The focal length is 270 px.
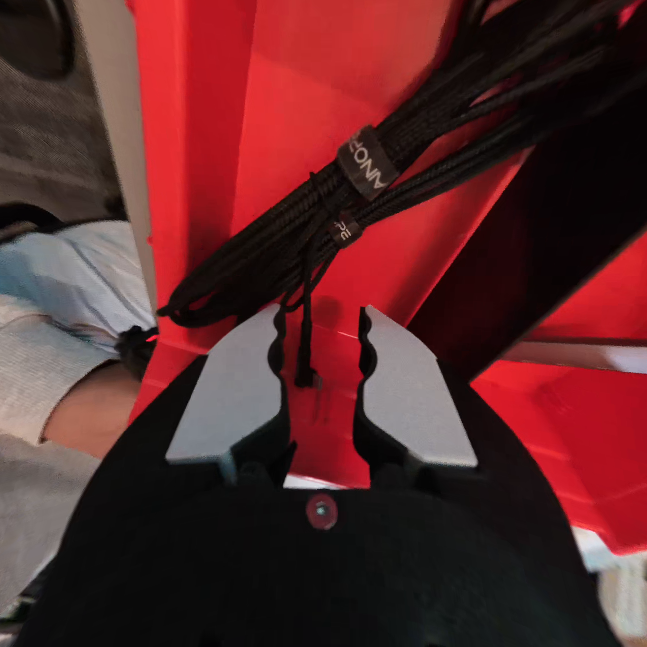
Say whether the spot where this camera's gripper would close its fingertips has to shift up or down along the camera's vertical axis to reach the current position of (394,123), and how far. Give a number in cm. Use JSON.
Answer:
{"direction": "up", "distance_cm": 5.8}

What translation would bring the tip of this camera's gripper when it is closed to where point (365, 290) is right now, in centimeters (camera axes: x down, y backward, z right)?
(-1.5, -3.6, 2.8)

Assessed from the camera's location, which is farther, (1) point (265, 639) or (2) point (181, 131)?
(2) point (181, 131)

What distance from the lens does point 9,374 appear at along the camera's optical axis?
0.631 feet

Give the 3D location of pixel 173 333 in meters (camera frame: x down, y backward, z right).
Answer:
(0.006, -0.152, -0.084)

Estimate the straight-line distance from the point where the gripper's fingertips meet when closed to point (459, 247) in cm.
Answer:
8.9

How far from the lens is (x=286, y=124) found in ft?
0.424

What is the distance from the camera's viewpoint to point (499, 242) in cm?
12.4

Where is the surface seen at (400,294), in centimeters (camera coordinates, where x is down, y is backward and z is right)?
(-2.0, -18.1, 5.1)

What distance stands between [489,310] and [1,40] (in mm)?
1207

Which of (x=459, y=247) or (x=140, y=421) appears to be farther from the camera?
(x=459, y=247)

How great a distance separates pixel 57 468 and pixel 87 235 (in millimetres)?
296

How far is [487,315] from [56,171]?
49.70 inches

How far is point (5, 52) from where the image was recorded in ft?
2.184

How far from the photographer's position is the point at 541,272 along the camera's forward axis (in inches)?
3.84

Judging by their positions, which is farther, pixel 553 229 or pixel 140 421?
pixel 553 229

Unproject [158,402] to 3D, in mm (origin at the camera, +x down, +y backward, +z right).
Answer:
(22, -76, -46)

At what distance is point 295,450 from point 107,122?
0.194 m

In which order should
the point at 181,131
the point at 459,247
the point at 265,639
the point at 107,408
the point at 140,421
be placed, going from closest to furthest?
the point at 265,639 < the point at 140,421 < the point at 181,131 < the point at 459,247 < the point at 107,408

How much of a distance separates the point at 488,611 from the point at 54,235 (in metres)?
0.506

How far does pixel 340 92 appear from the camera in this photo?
11.9 cm

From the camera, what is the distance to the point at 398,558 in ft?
0.147

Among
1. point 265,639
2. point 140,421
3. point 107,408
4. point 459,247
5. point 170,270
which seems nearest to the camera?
point 265,639

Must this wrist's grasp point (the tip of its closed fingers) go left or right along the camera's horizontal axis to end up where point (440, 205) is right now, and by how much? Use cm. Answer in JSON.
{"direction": "right", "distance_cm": 6.3}

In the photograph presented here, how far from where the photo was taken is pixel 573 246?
8.9cm

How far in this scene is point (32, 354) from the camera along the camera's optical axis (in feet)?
0.663

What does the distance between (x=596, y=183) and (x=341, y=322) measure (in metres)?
0.143
